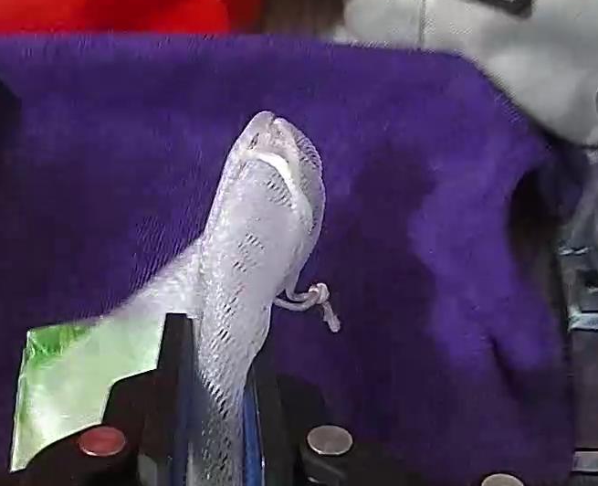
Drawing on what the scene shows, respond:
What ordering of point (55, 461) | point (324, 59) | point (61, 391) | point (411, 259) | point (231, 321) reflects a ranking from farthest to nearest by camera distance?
point (324, 59)
point (411, 259)
point (61, 391)
point (231, 321)
point (55, 461)

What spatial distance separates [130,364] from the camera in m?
0.131

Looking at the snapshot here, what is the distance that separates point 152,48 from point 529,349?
0.153m

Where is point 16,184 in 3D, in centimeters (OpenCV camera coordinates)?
(-10.8, -2.1, 19.6)

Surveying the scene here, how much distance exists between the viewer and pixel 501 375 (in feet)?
0.424

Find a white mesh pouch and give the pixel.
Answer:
(267,225)

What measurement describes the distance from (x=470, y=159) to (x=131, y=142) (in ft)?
0.394

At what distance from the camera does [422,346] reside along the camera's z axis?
0.141 m

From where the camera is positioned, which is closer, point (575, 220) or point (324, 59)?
point (575, 220)

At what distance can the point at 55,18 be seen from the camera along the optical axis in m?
0.184

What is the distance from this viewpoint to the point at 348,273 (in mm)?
166

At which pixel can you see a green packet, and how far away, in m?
(84,371), 0.134 m

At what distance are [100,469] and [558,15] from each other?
0.159 meters

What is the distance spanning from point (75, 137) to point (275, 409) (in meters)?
0.155

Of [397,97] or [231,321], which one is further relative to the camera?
[397,97]

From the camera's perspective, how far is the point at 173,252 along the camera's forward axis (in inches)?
7.10

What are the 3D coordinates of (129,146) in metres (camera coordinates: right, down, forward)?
(-0.062, -0.035, 0.196)

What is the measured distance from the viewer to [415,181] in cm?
15.8

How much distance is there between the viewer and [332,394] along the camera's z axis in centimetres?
15.1
